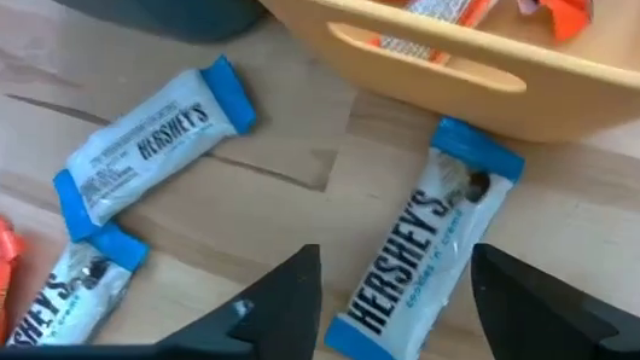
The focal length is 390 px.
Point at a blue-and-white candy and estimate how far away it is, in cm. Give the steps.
Position in the image: (422, 267)
Edge pixels: (387, 238), (461, 277)
Span in the image = sqrt((461 - 387)^2 + (277 - 238)^2) = 84 px
Actual span: about 2.9 cm
Depth = focal length * actual span / span in the image = 390 * 2.9 / 84 = 13.5 cm
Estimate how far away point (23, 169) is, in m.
0.181
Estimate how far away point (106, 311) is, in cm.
15.7
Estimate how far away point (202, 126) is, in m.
0.152
